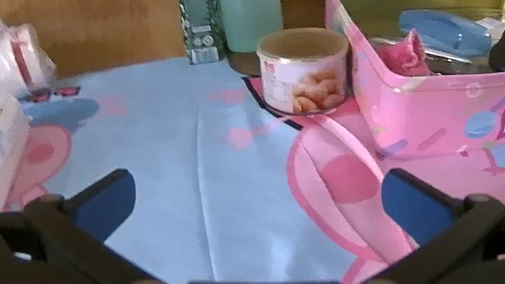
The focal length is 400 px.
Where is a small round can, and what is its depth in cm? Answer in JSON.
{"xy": [303, 70], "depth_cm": 34.9}
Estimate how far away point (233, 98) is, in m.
0.402
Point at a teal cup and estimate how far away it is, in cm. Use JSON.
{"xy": [250, 7], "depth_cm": 48.9}
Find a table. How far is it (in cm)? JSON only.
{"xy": [169, 139], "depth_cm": 34.5}
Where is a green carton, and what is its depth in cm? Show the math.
Position in the image: (200, 14)
Edge pixels: (180, 18), (220, 13)
Size in the image = √((220 - 180)² + (18 - 13)²) = 40 px
True size ≈ 5.2 cm
Depth = focal length · true size / size in the image = 400 · 5.2 / 40 = 52.0 cm
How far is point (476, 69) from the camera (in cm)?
35.9
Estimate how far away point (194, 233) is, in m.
0.245
